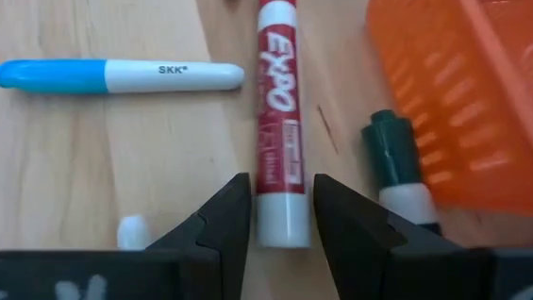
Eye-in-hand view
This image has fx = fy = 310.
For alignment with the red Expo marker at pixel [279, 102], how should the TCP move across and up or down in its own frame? Left by 1 mm and up by 28 mm.
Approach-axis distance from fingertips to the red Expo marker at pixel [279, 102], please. 6 mm.
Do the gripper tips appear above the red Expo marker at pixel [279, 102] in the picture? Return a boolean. False.
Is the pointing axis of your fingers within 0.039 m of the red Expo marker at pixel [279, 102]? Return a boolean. True
